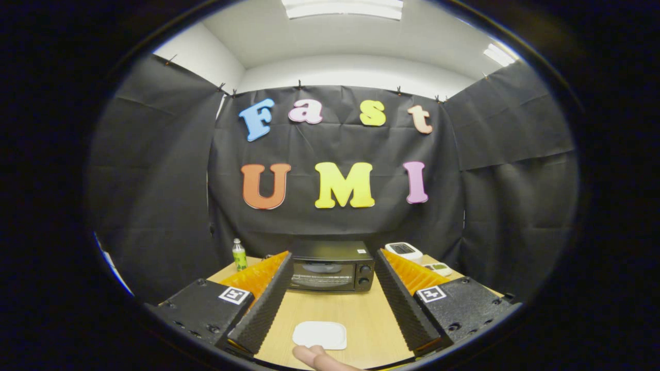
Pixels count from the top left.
the point at column 389, row 213 camera range: 37.6 inches
measured depth of the point at column 361, row 171: 40.9 inches
lens-to-point at column 449, row 130 distance: 42.1 inches
spatial distance the point at column 389, row 213 to the point at column 445, row 253: 23.5 inches
